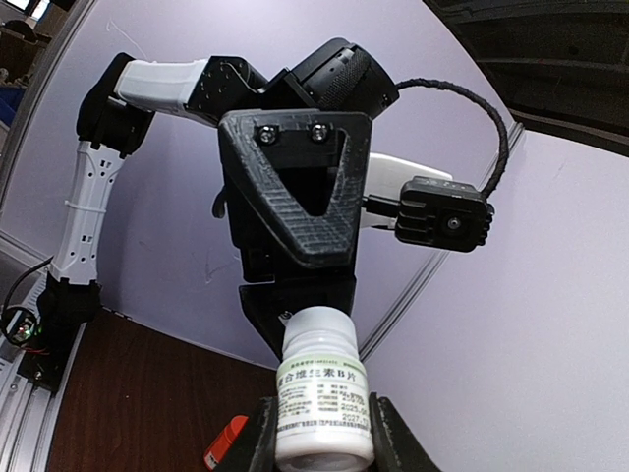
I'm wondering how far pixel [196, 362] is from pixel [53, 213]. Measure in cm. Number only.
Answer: 42.8
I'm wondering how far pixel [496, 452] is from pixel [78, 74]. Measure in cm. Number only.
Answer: 110.7
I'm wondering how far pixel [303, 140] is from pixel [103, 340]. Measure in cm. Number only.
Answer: 58.7
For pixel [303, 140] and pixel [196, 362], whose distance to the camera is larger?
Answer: pixel [196, 362]
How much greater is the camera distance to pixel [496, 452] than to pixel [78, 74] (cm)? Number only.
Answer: 7.2
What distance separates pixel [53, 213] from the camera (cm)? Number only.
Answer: 52.2
